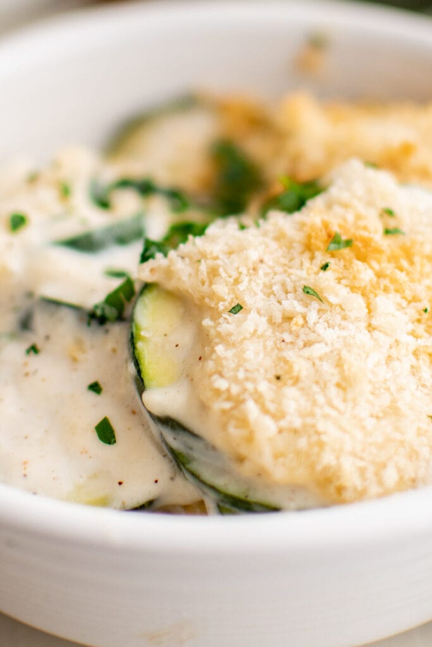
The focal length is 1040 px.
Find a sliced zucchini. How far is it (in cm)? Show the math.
Position in the image: (174, 435)
Endpoints: (139, 297), (233, 512)
Apparent size = √((233 - 139)² + (512 - 297)²) = 235 px
True size ≈ 4.0 cm
Depth = focal length · true size / apparent size = 1040 · 4.0 / 235 = 17.7 cm
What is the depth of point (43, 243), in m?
0.21
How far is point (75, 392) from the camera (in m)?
0.19
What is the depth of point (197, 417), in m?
0.17
